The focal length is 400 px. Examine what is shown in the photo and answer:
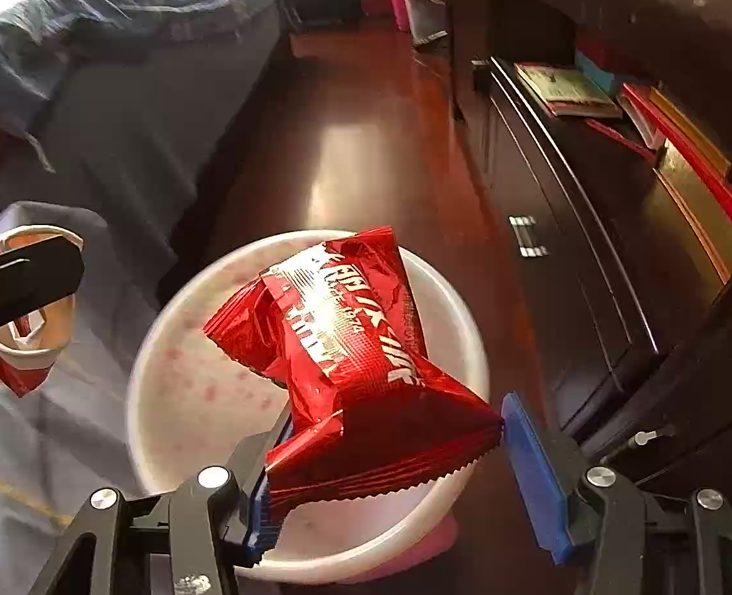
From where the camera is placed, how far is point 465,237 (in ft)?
2.766

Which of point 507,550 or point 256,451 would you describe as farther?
point 507,550

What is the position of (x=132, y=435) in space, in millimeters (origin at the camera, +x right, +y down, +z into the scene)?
(-145, 83, 202)

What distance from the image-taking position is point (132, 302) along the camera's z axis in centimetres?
52.3

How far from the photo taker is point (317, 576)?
14.9 cm

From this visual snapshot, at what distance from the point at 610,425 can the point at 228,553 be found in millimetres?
379

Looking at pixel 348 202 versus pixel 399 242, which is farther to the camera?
pixel 348 202

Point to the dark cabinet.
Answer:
(703, 306)

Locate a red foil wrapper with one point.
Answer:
(346, 350)

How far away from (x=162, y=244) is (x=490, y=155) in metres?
0.681

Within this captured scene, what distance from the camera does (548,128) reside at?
434mm

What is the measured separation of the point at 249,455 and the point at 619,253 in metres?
0.344

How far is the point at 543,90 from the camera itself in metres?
0.481

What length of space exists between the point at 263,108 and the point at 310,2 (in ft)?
3.875

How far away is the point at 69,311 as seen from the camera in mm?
96

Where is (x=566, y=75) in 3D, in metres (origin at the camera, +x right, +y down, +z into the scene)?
(0.315, -0.361, 0.506)

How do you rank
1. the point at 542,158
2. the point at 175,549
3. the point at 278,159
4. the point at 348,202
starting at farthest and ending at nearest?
the point at 278,159 > the point at 348,202 > the point at 542,158 > the point at 175,549

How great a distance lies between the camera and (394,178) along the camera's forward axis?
1.012m

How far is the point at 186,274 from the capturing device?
2.857ft
